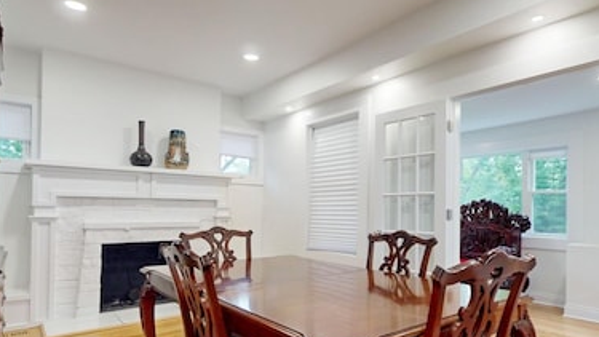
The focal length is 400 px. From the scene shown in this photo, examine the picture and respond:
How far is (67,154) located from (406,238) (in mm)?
3439

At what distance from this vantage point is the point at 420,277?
2.14m

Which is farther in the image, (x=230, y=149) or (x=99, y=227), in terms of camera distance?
(x=230, y=149)

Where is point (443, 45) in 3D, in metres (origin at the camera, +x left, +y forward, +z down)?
(-1.05, 2.94, -0.88)

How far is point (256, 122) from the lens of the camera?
5.46 meters

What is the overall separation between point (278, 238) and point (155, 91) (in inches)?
86.5

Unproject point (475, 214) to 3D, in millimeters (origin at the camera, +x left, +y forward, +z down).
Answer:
(-2325, 5072, 620)

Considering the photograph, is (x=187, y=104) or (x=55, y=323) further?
(x=187, y=104)

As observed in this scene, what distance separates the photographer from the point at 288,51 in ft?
12.8

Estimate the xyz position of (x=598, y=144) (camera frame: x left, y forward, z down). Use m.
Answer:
(-3.44, 4.41, -0.27)

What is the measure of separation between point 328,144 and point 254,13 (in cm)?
167

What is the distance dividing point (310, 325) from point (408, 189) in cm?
238

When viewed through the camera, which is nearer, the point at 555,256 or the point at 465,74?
the point at 465,74

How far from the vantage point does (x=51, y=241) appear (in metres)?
3.85

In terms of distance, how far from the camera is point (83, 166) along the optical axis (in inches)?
158

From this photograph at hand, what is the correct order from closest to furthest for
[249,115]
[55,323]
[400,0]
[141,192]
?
[400,0], [55,323], [141,192], [249,115]

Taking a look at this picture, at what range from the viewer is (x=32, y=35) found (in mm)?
3791

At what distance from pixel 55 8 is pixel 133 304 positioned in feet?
9.47

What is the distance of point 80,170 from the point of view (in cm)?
403

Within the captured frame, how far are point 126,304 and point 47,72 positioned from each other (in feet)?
8.00

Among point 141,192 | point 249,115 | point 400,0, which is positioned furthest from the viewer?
point 249,115

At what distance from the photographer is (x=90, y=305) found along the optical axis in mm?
3922

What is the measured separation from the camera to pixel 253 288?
1880 millimetres
